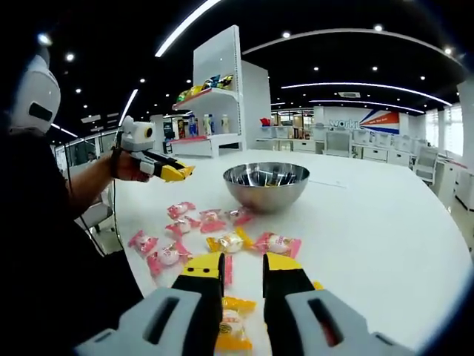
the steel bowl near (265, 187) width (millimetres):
155
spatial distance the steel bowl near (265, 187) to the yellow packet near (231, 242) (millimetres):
111
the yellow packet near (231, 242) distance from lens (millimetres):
237
